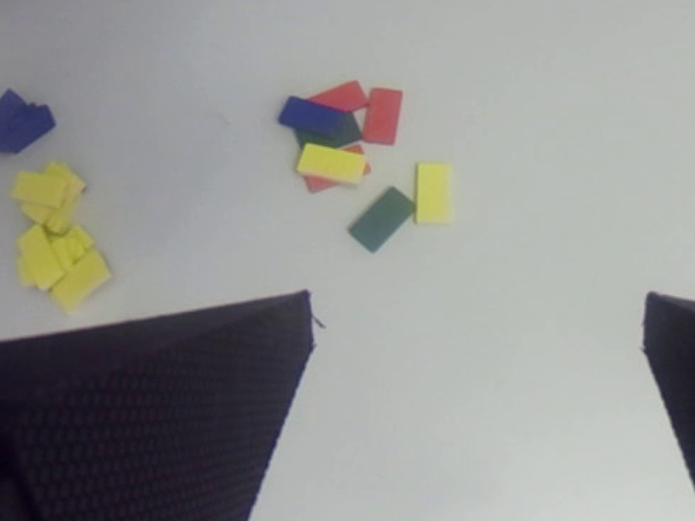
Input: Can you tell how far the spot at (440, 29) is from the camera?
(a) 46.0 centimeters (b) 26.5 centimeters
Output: (a)
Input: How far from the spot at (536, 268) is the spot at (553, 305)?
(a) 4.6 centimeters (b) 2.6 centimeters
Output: (b)
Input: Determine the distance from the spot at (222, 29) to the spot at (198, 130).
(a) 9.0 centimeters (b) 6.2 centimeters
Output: (a)
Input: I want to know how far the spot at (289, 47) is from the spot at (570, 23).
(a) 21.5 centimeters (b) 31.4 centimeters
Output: (a)
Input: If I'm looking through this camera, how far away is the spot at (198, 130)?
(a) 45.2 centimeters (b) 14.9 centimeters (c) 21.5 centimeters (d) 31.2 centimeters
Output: (a)
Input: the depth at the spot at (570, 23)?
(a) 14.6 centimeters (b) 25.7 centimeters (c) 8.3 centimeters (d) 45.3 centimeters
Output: (d)
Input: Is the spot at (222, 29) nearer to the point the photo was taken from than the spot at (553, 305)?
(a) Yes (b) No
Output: (b)
